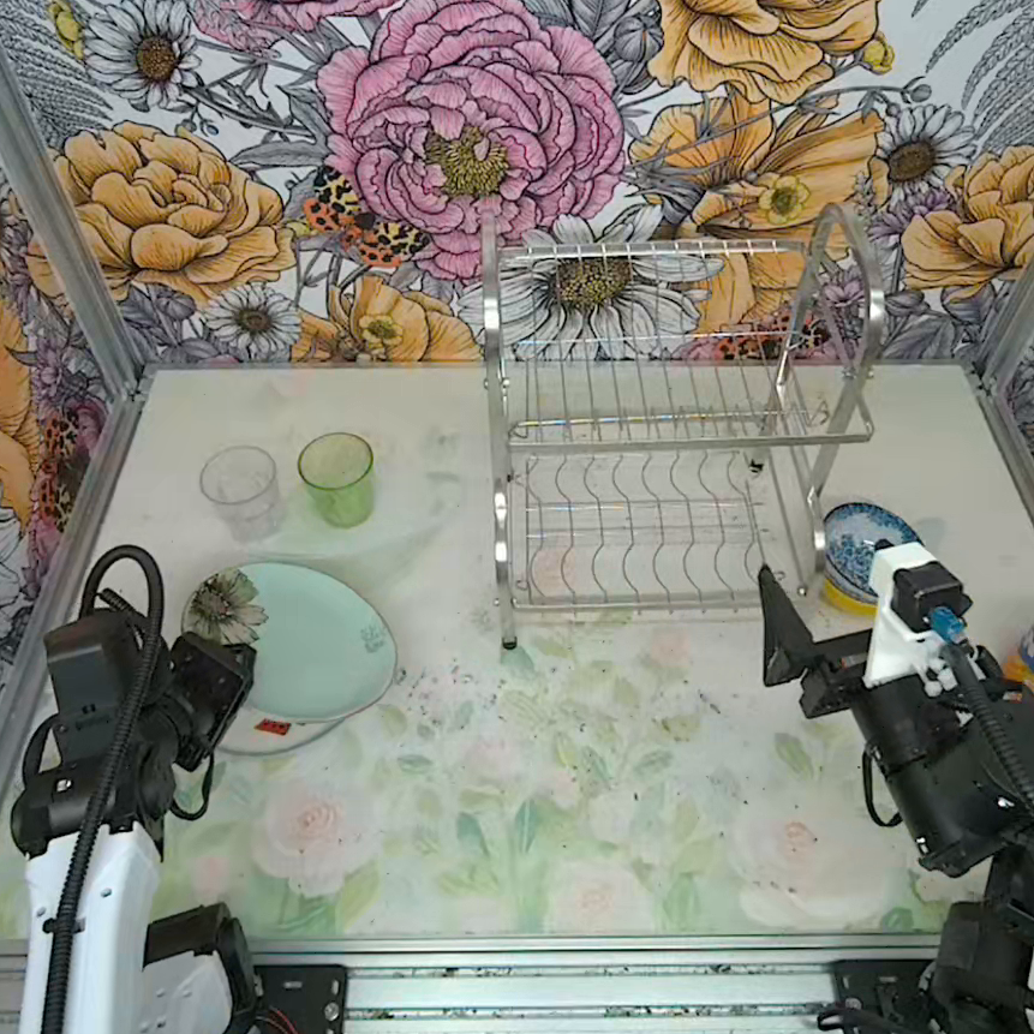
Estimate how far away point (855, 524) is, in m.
1.003
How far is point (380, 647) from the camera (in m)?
0.885
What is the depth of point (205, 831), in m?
0.850
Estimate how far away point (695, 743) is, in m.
0.912
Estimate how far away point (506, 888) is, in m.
0.821
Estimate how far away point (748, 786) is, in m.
0.884
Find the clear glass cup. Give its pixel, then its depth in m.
(249, 497), 1.001 m
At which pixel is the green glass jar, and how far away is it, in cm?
(330, 470), 103.6 cm
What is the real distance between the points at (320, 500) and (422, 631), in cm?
19.2
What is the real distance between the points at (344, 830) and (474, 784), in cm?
12.8
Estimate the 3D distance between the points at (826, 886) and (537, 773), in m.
0.283
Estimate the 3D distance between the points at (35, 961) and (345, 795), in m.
0.407
